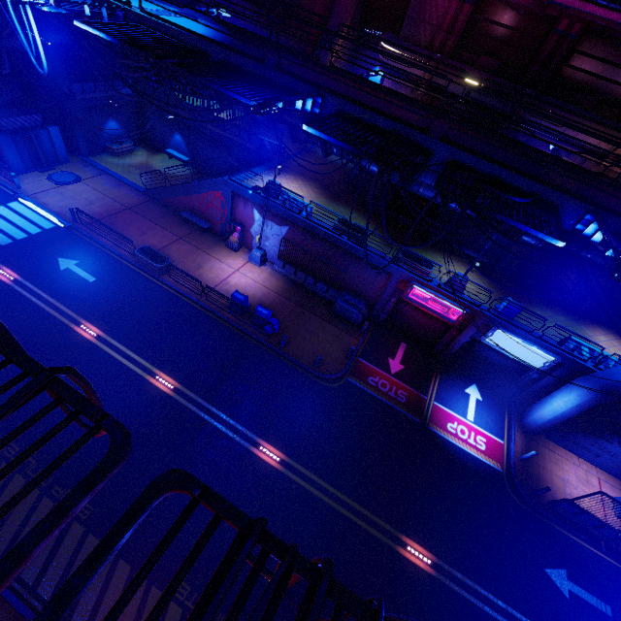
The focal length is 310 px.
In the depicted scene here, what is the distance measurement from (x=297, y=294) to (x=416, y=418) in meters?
10.8

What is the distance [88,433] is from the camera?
1.97 m

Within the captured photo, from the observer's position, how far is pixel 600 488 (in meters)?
17.1

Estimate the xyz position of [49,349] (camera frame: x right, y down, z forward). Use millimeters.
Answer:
(-12705, 1909, 15086)

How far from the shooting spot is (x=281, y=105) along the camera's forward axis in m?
7.29

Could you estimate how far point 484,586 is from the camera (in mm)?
12875

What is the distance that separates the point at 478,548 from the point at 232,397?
13.1 metres

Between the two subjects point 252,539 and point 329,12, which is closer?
point 252,539

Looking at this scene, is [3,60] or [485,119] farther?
[3,60]

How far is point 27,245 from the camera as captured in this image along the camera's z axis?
1900 cm

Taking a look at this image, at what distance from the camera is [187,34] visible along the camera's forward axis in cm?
962

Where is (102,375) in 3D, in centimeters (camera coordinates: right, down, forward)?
(-999, 310, 1490)

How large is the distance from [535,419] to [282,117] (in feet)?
66.7

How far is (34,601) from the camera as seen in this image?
973 cm

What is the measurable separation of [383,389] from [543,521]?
9669 mm

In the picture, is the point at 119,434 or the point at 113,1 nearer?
the point at 119,434

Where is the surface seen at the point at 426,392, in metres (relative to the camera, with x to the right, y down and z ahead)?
(7.04, 4.98, 18.84)

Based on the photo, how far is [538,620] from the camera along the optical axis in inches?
494

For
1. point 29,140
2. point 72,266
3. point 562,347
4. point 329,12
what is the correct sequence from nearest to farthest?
1. point 562,347
2. point 72,266
3. point 29,140
4. point 329,12

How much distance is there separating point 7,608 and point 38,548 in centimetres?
1349

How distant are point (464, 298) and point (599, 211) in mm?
10587

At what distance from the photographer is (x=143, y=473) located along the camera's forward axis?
1264 cm

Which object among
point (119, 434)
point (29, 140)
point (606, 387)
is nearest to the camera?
point (119, 434)
